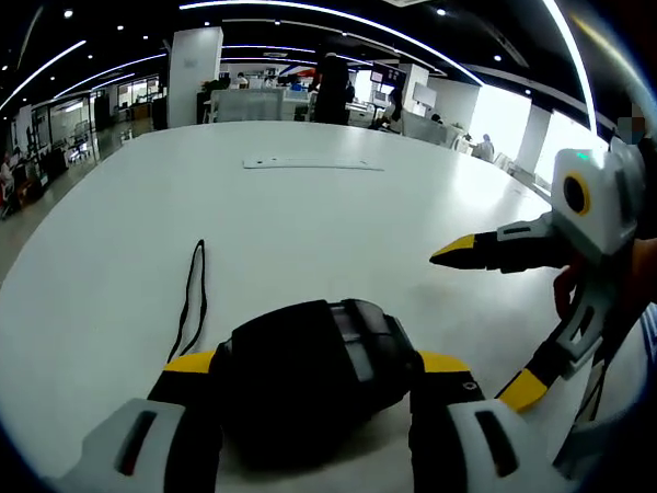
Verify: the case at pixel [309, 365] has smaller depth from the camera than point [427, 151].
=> Yep
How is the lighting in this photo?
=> The ceiling and the dark object are in deep shadow, while the strip lights and windows are very bright.
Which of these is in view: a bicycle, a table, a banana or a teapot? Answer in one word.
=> Table
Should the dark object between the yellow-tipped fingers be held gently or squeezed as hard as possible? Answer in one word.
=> Gently
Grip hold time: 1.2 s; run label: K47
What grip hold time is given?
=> 1.2 s
